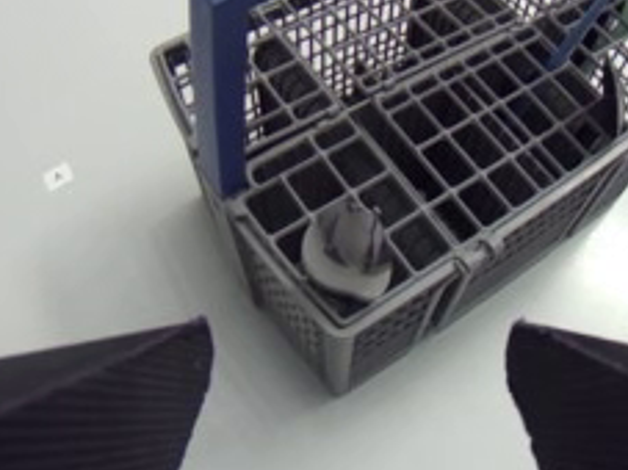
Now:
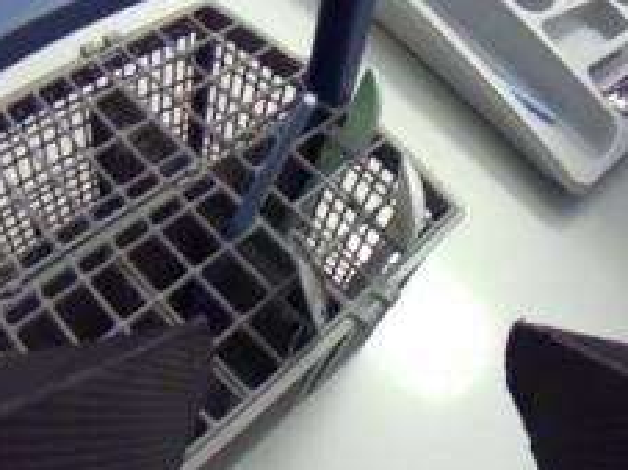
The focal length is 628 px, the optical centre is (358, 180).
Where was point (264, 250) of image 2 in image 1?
[571, 83]
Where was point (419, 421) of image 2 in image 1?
out of view
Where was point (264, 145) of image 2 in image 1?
[569, 13]
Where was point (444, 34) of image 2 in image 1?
out of view
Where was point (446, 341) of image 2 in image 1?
out of view
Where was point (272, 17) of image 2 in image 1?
out of view
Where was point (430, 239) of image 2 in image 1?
out of view
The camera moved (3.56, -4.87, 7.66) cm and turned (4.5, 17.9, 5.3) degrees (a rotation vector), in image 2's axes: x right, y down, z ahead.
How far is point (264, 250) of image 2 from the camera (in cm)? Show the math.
Match in image 1: (571, 83)
Lens distortion: too large to triangulate
Depth by eye ≈ 20.4 cm
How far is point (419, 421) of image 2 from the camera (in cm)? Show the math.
Match in image 1: out of view, so can't triangulate
Depth by eye ≈ 29.9 cm
